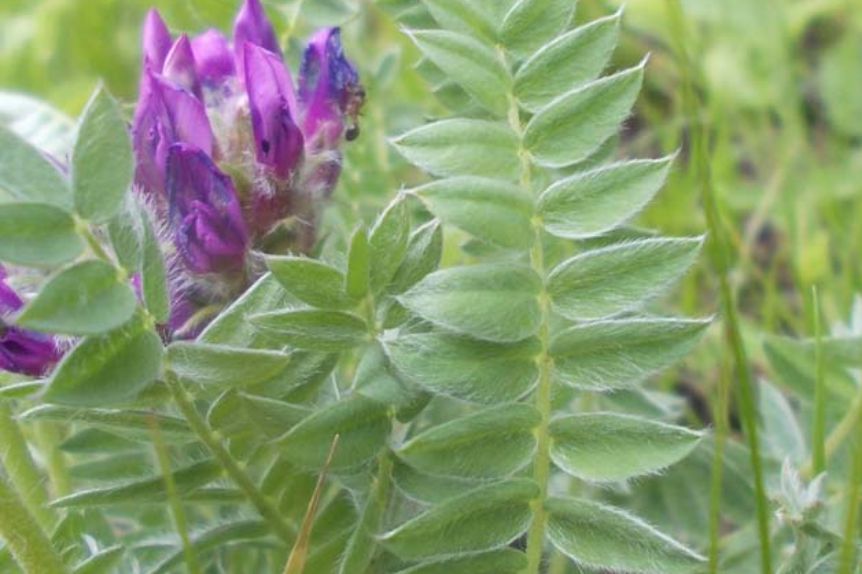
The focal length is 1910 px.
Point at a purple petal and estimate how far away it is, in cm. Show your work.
Pixel: (272, 110)
Opposite edges: (257, 44), (286, 176)
Span in the image = √((286 - 257)² + (176 - 44)²) = 135 px
True span ≈ 1.5 cm
Depth = focal length × true span / span in the image = 1910 × 1.5 / 135 = 21.2 cm
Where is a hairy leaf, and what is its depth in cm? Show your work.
Pixel: (466, 522)
Opposite edges: (390, 548), (536, 493)
Span in the image = √((536 - 390)² + (548 - 493)²) = 156 px
True span ≈ 1.7 cm
Depth = focal length × true span / span in the image = 1910 × 1.7 / 156 = 20.8 cm
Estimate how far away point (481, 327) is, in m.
0.201
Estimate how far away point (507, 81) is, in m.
0.217
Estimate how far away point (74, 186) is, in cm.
18.8
